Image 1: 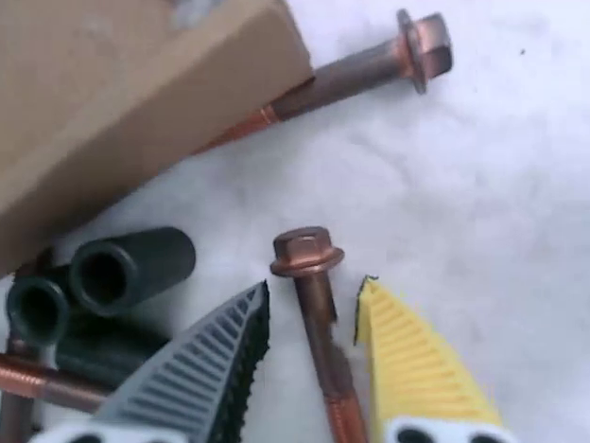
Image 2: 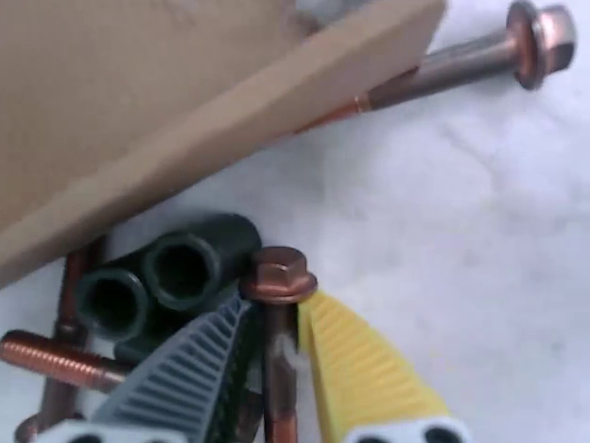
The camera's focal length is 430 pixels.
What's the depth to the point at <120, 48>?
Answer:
11.6 centimeters
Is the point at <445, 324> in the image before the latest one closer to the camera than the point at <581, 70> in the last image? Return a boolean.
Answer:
false
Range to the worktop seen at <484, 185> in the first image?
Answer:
12.5 centimeters
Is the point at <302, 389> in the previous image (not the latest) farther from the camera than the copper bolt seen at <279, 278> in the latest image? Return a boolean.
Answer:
true
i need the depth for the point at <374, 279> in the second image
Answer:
12.1 centimeters
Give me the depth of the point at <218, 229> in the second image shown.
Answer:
11.0 centimeters
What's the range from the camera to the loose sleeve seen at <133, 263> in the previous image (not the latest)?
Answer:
11.3 centimeters
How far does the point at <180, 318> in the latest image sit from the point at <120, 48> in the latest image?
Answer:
7.6 centimeters
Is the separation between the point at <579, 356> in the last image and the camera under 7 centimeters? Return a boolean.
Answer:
false
